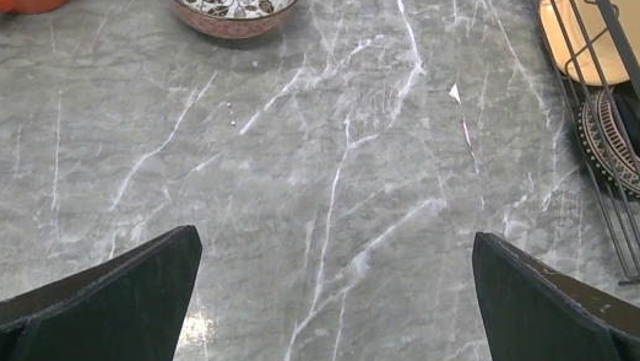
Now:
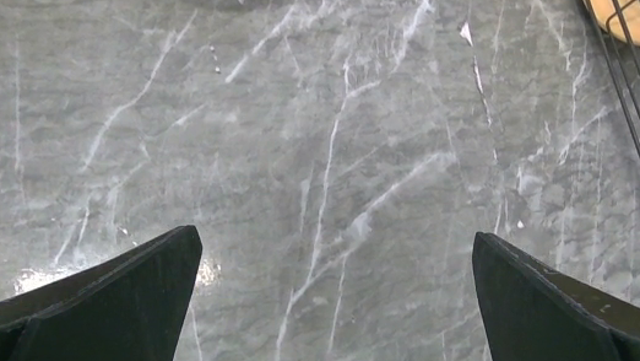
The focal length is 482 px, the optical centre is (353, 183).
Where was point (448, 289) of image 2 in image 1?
[440, 323]
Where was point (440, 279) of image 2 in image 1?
[433, 314]
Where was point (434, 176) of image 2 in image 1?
[427, 220]
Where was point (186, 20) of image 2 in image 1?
[207, 80]
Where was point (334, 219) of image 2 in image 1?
[335, 257]
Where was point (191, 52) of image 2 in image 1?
[210, 107]
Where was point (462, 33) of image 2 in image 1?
[451, 93]
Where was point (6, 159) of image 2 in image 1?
[44, 198]
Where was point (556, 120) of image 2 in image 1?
[538, 171]
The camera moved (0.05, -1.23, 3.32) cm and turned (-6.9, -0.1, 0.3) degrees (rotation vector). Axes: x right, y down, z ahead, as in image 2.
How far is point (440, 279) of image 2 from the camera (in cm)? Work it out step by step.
Match in image 1: (433, 314)
Lens distortion: small
With the camera's turn undone = (433, 314) rotated by (6.9, 0.1, -0.3) degrees = (432, 253)
Disparity in y = 253 − 279 = -26 px
Pixels from centre = 253 − 183 = 70 px
Depth = (focal length × move down − pixels from centre × move ahead) ÷ disparity = (482 × (-1.23) − 70 × 3.32) ÷ (-26) = (-592.86 − 232.4) ÷ (-26) = -825.26 ÷ (-26) = 31.7 cm
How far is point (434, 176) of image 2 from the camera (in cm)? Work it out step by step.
Match in image 1: (427, 220)
Lens distortion: small
With the camera's turn undone = (427, 220) rotated by (6.9, 0.1, -0.3) degrees = (428, 161)
Disparity in y = 161 − 176 = -15 px
Pixels from centre = 161 − 183 = -22 px
Depth = (focal length × move down − pixels from centre × move ahead) ÷ disparity = (482 × (-1.23) − (-22) × 3.32) ÷ (-15) = (-592.86 − (-73.04)) ÷ (-15) = -519.82 ÷ (-15) = 34.7 cm
